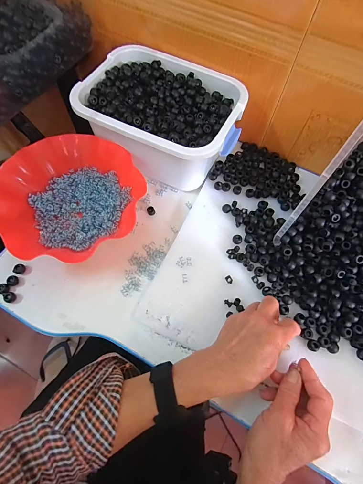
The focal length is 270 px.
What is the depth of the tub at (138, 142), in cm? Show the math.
Edges: (75, 85), (235, 144)
Physical span ≈ 29.7 cm
Span in the image = √((235 - 75)² + (144 - 85)²) = 171 px
Distance = focal length · physical span / span in the image = 270 · 29.7 / 171 = 46.9 cm
